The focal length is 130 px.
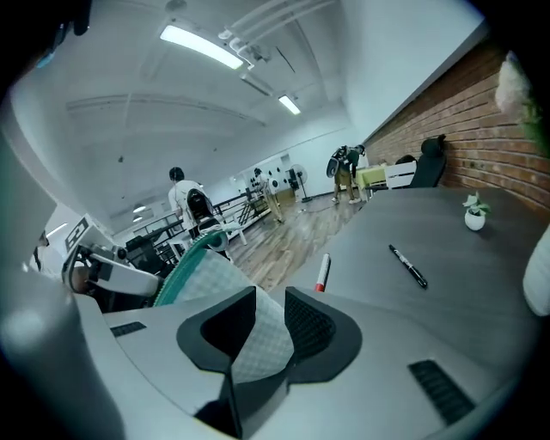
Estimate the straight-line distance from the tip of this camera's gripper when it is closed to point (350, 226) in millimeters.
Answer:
442

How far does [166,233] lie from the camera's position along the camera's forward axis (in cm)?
217.3

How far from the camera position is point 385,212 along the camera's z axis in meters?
0.412

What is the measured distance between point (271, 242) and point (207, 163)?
13.966 feet

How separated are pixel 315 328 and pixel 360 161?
16.041 ft

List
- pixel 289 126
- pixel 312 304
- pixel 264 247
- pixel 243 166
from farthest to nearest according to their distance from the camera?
pixel 243 166 → pixel 289 126 → pixel 264 247 → pixel 312 304

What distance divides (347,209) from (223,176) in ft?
15.404

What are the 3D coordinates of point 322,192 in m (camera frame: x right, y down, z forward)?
(1.948, -1.163, 4.570)

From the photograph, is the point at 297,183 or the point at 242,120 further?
the point at 297,183

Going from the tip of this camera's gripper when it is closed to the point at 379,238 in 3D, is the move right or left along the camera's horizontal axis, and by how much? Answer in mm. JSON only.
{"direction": "right", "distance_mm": 315}

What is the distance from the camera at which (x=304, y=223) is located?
109.25 inches

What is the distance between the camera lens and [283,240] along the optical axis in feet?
7.770

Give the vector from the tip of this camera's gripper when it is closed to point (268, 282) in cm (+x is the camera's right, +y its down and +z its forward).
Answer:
(-1.5, 62.3, 132.1)

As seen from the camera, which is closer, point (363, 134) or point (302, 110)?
point (363, 134)

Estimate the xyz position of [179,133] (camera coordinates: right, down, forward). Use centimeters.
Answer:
(-255.5, -253.8, 274.2)

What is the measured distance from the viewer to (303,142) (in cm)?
409.1

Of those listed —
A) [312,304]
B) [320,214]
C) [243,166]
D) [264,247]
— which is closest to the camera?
[312,304]

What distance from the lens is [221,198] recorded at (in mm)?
5275

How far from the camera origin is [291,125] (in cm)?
394.8

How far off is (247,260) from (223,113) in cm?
386.2

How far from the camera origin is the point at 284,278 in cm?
140.5

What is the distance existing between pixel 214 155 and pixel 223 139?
0.738 meters

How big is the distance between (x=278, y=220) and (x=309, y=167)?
2.489 metres

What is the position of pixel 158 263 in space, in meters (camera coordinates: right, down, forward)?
(-1.716, 0.603, 1.578)

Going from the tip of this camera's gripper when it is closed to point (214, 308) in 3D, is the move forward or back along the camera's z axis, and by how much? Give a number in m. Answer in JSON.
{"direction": "back", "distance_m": 0.046}

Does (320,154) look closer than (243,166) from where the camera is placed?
Yes

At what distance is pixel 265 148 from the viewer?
472.1 centimetres
